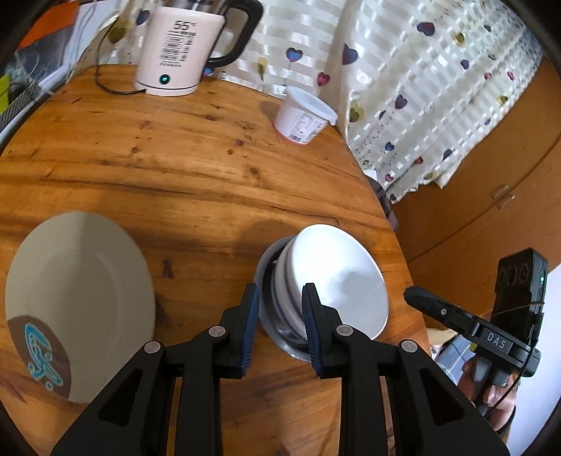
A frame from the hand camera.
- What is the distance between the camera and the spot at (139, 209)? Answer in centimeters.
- Looks like 18.8 cm.
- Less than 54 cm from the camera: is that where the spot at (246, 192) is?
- yes
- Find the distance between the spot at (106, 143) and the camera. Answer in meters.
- About 0.197 m.
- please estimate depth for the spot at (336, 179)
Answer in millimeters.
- It's roughly 412 mm from the lens.
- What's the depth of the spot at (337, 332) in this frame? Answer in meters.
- It's 0.076 m away.
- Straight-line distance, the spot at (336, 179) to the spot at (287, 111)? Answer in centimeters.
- Roughly 16.6 cm in a straight line.
